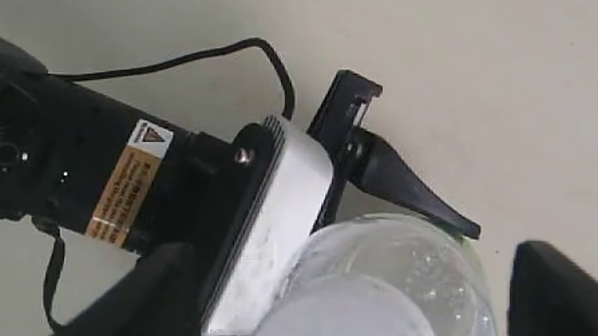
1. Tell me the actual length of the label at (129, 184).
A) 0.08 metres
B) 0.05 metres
B) 0.05 metres
